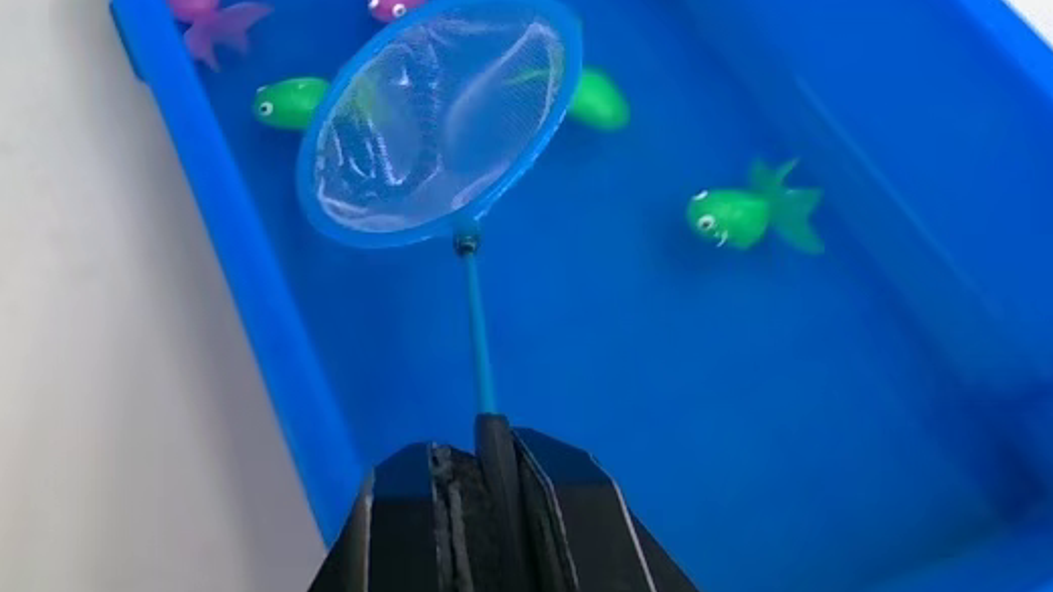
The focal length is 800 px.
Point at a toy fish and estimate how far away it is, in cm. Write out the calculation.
Pixel: (223, 27)
Endpoints: (218, 10), (243, 54)
Span in pixels = √((243 - 218)² + (54 - 10)²) = 51 px
Real span ≈ 1.6 cm
Depth = focal length · real span / span in pixels = 800 · 1.6 / 51 = 25.1 cm
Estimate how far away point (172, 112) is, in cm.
18.8
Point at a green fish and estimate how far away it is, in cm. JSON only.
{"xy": [734, 219], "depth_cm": 21.4}
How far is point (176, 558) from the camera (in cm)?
20.3
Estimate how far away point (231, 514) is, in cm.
20.7
